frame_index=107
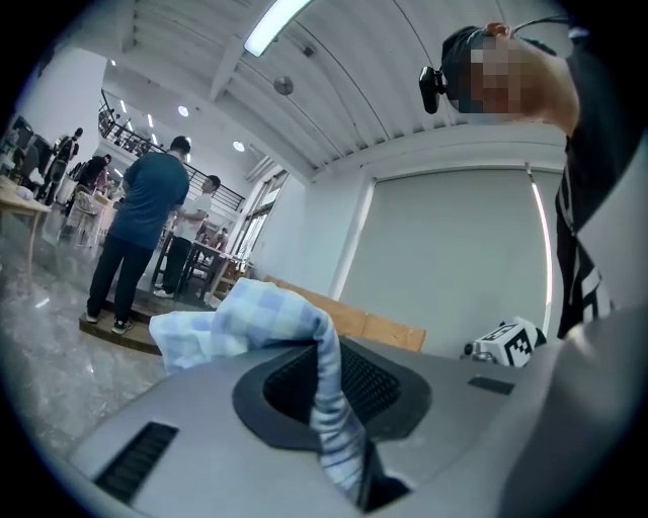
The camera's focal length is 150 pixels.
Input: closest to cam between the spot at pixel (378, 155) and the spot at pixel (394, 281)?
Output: The spot at pixel (394, 281)
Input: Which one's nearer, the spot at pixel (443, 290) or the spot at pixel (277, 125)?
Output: The spot at pixel (443, 290)
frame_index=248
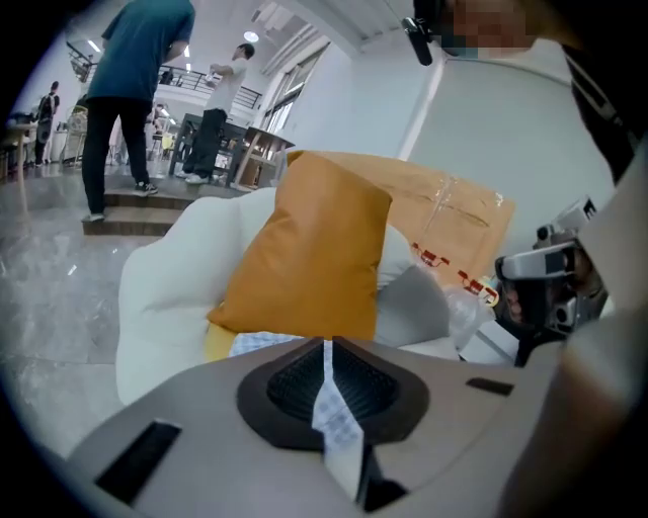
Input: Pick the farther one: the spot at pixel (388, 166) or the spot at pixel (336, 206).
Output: The spot at pixel (388, 166)
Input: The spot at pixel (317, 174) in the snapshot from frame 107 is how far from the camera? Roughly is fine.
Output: 2.3 metres
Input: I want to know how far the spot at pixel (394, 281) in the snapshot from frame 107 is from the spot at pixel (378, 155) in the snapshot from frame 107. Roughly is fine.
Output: 1.5 metres
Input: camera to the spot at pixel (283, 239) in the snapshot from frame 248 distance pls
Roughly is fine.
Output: 0.3 metres
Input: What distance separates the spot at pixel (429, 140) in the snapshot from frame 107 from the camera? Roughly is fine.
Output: 1.2 metres
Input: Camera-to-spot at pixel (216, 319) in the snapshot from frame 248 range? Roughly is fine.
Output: 0.3 metres
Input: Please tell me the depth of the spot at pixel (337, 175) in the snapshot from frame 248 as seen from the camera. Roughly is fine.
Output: 0.4 metres
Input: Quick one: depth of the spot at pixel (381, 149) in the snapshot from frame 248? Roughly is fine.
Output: 1.0 metres
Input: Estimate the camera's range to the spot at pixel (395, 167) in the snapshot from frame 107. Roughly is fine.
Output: 1.6 metres
